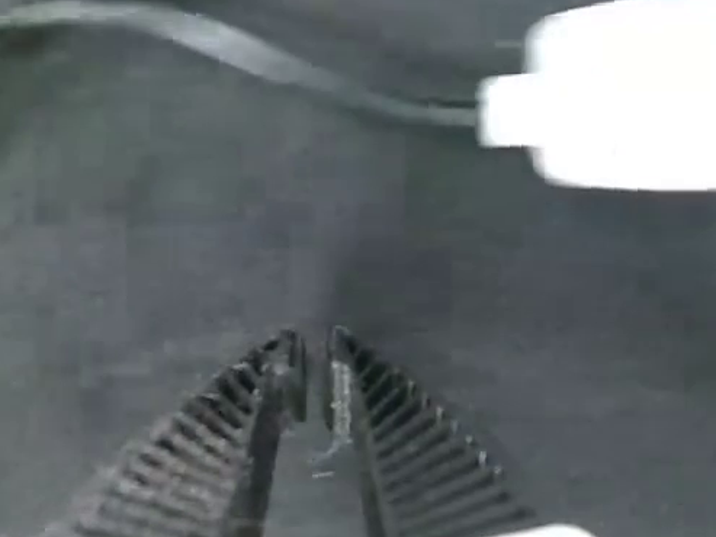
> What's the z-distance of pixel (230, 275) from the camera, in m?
0.125
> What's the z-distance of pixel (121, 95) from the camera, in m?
0.112
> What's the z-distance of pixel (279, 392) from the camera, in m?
0.115
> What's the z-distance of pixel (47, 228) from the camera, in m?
0.122
